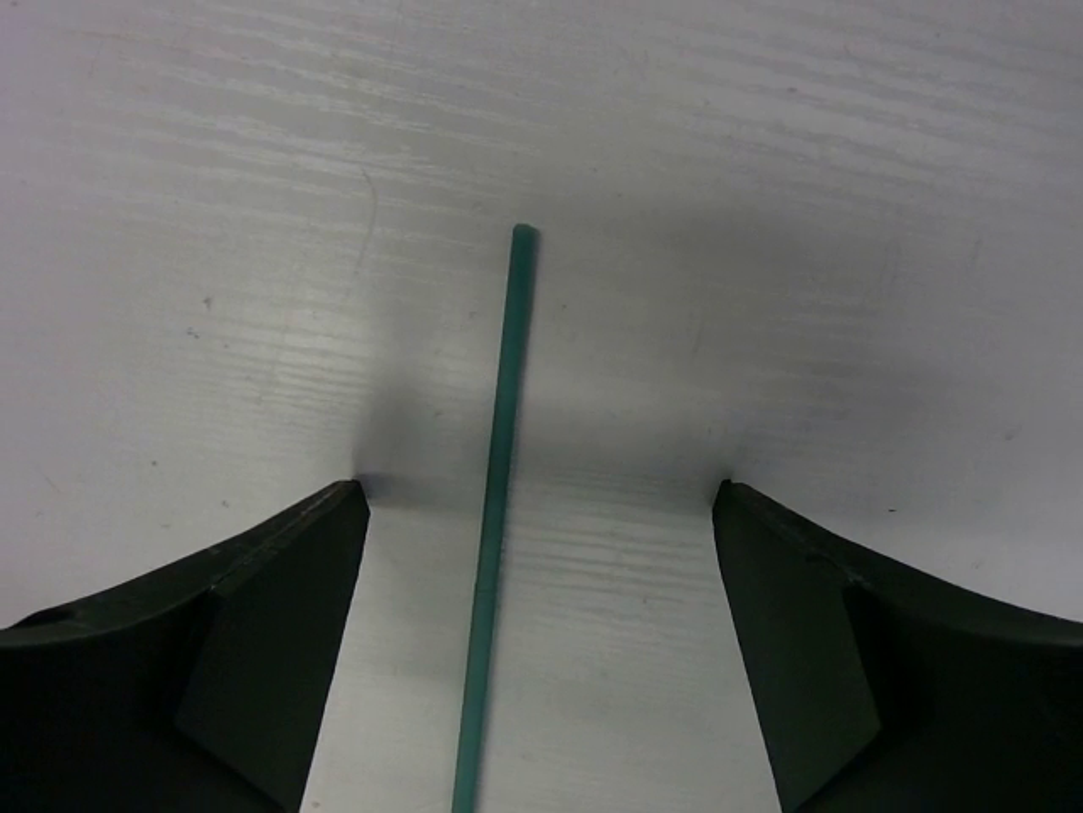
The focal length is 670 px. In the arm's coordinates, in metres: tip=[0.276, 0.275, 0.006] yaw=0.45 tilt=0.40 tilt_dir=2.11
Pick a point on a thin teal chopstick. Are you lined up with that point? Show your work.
Thin teal chopstick: at (525, 237)
Spot straight below the gripper: (536, 493)
Offset right in the image ≈ -0.001 m
Offset up in the image ≈ 0.057 m
Image right, in the arm's axes = (cos(yaw), sin(yaw)) = (cos(0.45), sin(0.45)) = (0.900, 0.435)
Image up, in the arm's axes = (-sin(yaw), cos(yaw)) = (-0.435, 0.900)
Move = offset right * image right + offset up * image up = -0.001 * (0.900, 0.435) + 0.057 * (-0.435, 0.900) = (-0.026, 0.051) m
New position = tip + move = (0.276, 0.275) + (-0.026, 0.051) = (0.250, 0.326) m
Distance to move = sqrt((-0.026)^2 + 0.051^2) = 0.057 m
Lined up (within 0.02 m)? 0.057 >= 0.02, so no
